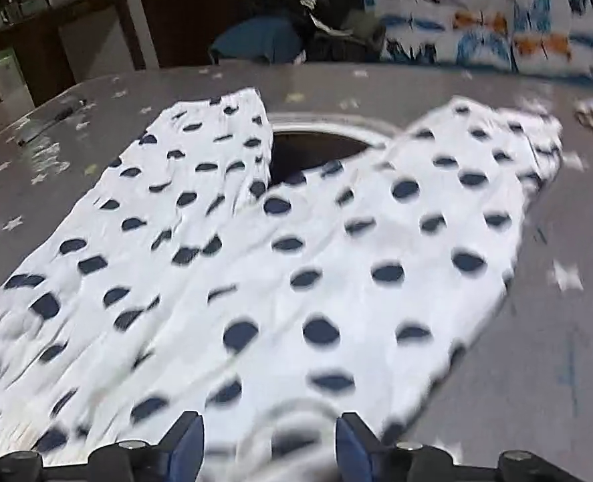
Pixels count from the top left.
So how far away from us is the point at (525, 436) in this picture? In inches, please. 7.7 in
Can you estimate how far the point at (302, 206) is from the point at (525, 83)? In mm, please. 376 mm
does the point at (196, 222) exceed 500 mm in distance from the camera No
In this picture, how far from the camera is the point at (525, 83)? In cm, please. 54.8 cm
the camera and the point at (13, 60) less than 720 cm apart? Yes
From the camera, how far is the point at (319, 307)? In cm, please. 27.2 cm
